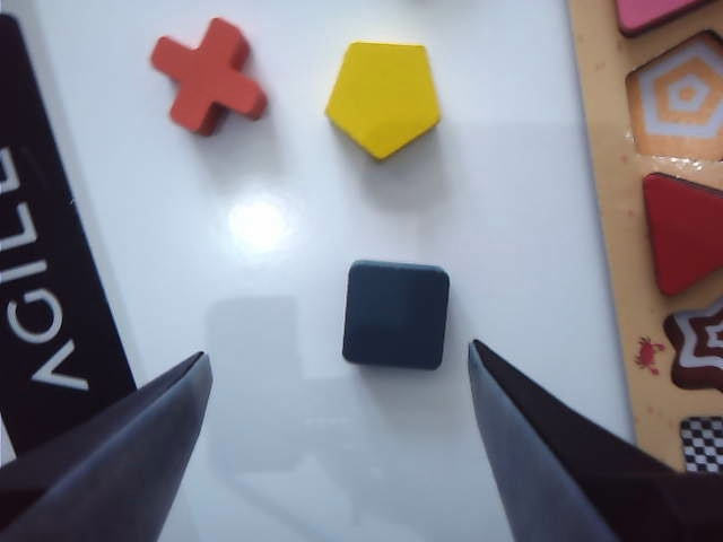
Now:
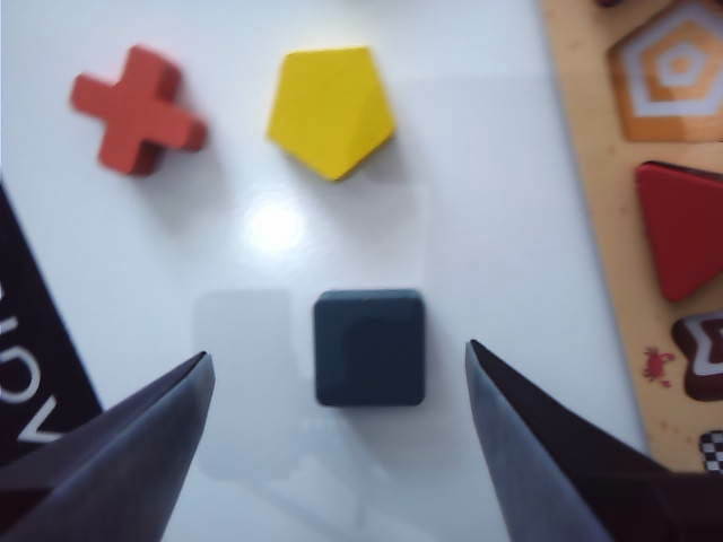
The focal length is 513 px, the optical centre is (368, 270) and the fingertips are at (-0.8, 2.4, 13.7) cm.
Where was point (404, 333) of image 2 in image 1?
[429, 301]
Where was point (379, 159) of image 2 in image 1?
[420, 147]
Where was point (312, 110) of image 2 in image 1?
[369, 94]
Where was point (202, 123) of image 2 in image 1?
[266, 95]
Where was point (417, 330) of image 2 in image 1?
[442, 299]
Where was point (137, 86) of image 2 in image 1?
[214, 53]
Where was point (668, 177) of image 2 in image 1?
[672, 187]
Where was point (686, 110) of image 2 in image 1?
[690, 132]
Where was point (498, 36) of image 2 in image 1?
[535, 52]
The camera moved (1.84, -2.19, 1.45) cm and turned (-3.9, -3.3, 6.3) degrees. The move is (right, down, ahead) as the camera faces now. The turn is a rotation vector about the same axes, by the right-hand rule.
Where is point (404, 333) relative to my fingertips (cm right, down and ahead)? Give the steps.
Match in image 1: (429, 301)
Lens distortion: small
Corrected for the turn = (429, 301) rotated by (3.9, 3.3, -6.3) degrees = (460, 258)
Disparity in y = 258 - 333 = -75 px
Pixels from centre = 258 - 270 = -12 px
Depth = (focal length · move down - pixels from centre · move ahead) / disparity = (513 · (-2.19) - (-12) · 1.45) / (-75) = (-1123.47 - (-17.4)) / (-75) = -1106.07 / (-75) = 14.7 cm
Right of the camera = (x - centre x) · depth / focal length = (404 - 368) · 14.7 / 513 = 1.0 cm
Down from the camera = (y - centre y) · depth / focal length = (333 - 270) · 14.7 / 513 = 1.8 cm
Offset = (right, down, depth) - fingertips = (1.0, 1.8, 14.7) - (-0.8, 2.4, 13.7) = (1.8, -0.6, 1.0) cm
Would closing now pinch that exact spot? maybe
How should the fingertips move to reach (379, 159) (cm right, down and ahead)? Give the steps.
Match in image 1: (420, 147)
Lens distortion: small
Corrected for the turn = (420, 147) rotated by (3.9, 3.3, -6.3) degrees = (435, 102)
Disparity in y = 102 - 159 = -57 px
Pixels from centre = 102 - 270 = -168 px
Depth = (focal length · move down - pixels from centre · move ahead) / disparity = (513 · (-2.19) - (-168) · 1.45) / (-57) = (-1123.47 - (-243.6)) / (-57) = -879.87 / (-57) = 15.4 cm
Right of the camera = (x - centre x) · depth / focal length = (379 - 368) · 15.4 / 513 = 0.3 cm
Down from the camera = (y - centre y) · depth / focal length = (159 - 270) · 15.4 / 513 = -3.3 cm
Offset = (right, down, depth) - fingertips = (0.3, -3.3, 15.4) - (-0.8, 2.4, 13.7) = (1.1, -5.7, 1.7) cm
Would closing now pinch that exact spot? no
